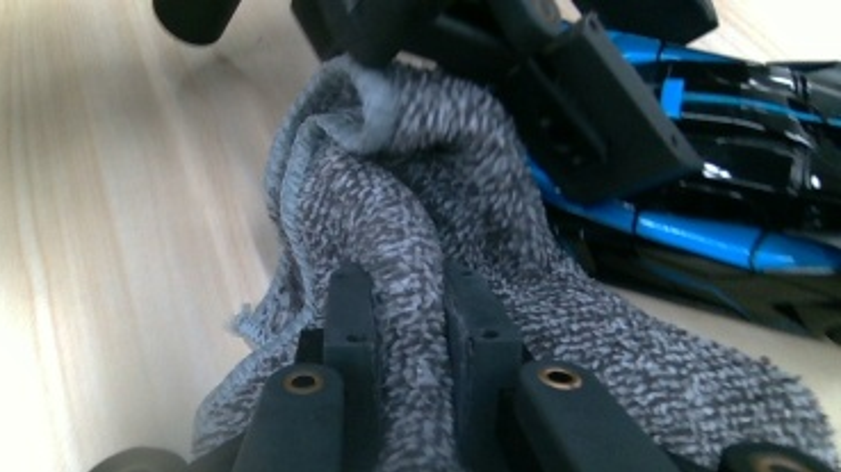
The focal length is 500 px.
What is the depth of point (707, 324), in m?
0.121
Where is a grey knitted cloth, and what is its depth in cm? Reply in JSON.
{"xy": [402, 192], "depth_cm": 8.8}
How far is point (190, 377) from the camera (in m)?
0.125
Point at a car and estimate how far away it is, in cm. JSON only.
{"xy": [721, 240], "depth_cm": 10.5}
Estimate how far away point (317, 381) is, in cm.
6.2
